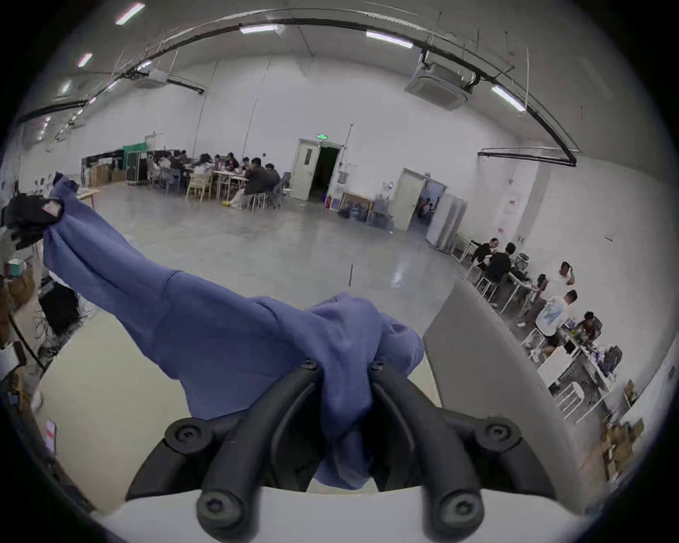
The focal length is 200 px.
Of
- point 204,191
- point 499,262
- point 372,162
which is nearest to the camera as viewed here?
point 499,262

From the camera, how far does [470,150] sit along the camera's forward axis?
17.137ft

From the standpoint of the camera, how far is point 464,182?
18.951 ft

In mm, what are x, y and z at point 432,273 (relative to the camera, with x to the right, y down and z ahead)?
(1974, 33, 3974)

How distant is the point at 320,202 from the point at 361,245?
3.68 meters

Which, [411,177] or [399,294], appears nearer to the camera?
[399,294]

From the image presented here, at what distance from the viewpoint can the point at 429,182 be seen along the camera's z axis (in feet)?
20.42

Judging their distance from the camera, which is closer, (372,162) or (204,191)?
(204,191)

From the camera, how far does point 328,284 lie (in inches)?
97.31

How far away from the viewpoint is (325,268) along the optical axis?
2.80 meters

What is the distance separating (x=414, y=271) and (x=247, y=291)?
9.882 ft

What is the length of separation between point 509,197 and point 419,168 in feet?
12.38

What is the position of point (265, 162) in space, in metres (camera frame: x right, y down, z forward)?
(-2.539, -3.767, 5.954)

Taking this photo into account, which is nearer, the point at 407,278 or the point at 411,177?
the point at 407,278

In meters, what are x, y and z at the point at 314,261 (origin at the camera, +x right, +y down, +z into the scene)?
(-0.359, -0.146, 2.887)

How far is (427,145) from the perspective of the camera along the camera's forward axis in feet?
17.76

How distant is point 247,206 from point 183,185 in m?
2.29

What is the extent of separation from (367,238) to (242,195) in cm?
310.2

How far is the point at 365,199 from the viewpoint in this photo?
5.95 meters

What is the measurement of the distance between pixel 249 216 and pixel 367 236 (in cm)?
277.9

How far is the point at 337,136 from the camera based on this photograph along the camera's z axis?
18.190 ft

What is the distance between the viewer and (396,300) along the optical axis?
2.59 metres

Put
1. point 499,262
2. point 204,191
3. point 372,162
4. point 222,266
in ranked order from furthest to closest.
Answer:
point 372,162 > point 204,191 > point 499,262 > point 222,266
